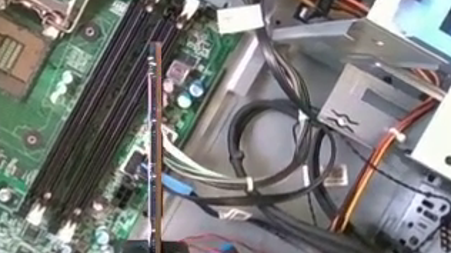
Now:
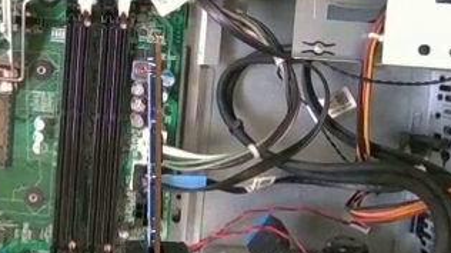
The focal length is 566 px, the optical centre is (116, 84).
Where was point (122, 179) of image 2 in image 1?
[116, 158]
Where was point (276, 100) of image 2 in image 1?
[278, 150]
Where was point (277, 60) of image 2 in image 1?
[301, 116]
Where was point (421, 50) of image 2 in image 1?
[447, 160]
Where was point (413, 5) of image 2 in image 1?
out of view
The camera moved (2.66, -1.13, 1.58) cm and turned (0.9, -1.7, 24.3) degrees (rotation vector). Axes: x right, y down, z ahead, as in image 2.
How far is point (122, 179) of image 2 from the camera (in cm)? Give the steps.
Match in image 1: (116, 158)
Lens distortion: small
With the camera's turn undone = (116, 158) rotated by (-0.9, 1.7, -24.3) degrees = (165, 157)
Shift in x = 165 − 122 = 43 px
Pixels from centre = 165 − 116 = 49 px
Depth = (focal length × move right − pixels from centre × move ahead) ÷ shift = (566 × 2.66 − 49 × 1.58) ÷ 43 = (1505.56 − 77.42) ÷ 43 = 1428.14 ÷ 43 = 33.2 cm
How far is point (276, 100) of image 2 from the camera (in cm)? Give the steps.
Match in image 1: (278, 150)
Lens distortion: small
With the camera's turn undone = (278, 150) rotated by (-0.9, 1.7, -24.3) degrees = (311, 83)
Shift in x = 311 − 276 = 35 px
Pixels from centre = 311 − 116 = 195 px
Depth = (focal length × move right − pixels from centre × move ahead) ÷ shift = (566 × 2.66 − 195 × 1.58) ÷ 35 = (1505.56 − 308.1) ÷ 35 = 1197.46 ÷ 35 = 34.2 cm
